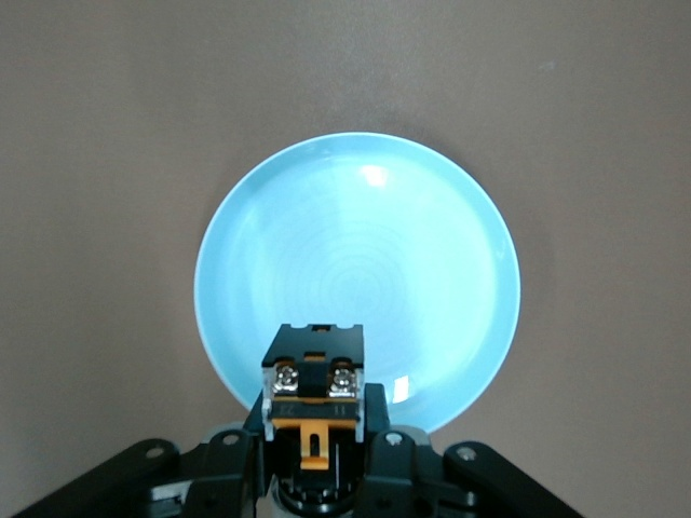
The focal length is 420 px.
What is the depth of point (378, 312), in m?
0.256
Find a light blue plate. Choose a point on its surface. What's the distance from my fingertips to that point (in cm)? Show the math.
Where the fingertips would meet: at (322, 421), depth ≈ 16.4 cm
Light blue plate: at (351, 229), depth ≈ 24.9 cm
Forward = object depth - fingertip depth = 24.9 - 16.4 = 8.5 cm
Right of the fingertips ≈ 1.2 cm
Down from the fingertips ≈ -8.3 cm
Distance = √(forward² + right² + down²) = √(8.5² + 1.2² + (-8.3)²) = 11.9 cm
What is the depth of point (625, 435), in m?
0.275
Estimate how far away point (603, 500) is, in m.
0.282
